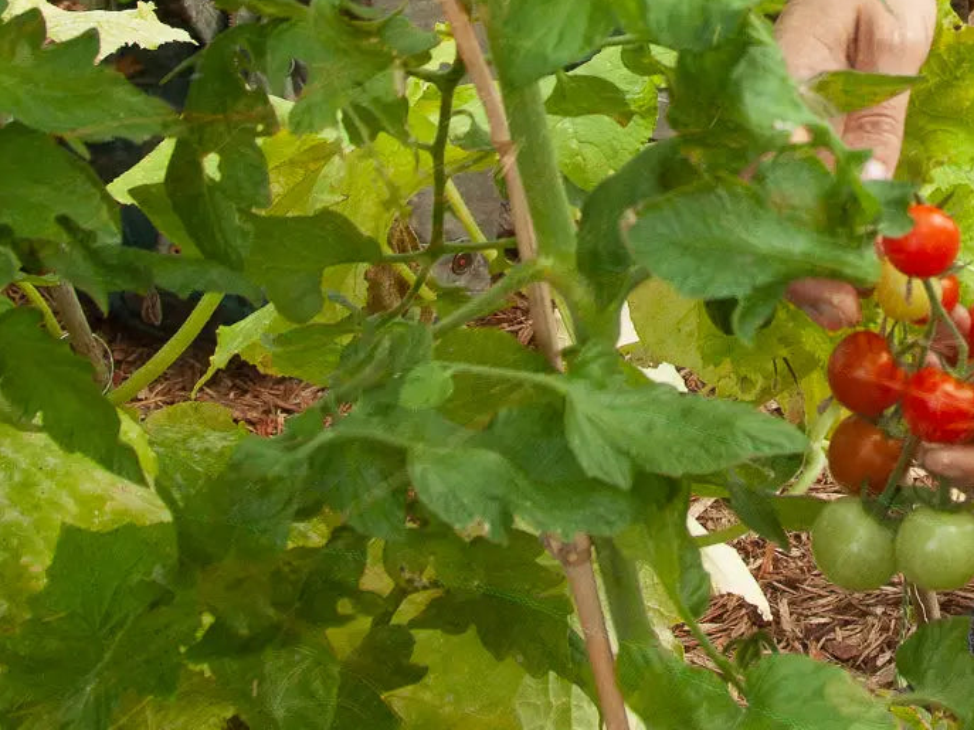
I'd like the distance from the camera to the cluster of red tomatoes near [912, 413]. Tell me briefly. The cluster of red tomatoes near [912, 413] sits about 1.26 m away.
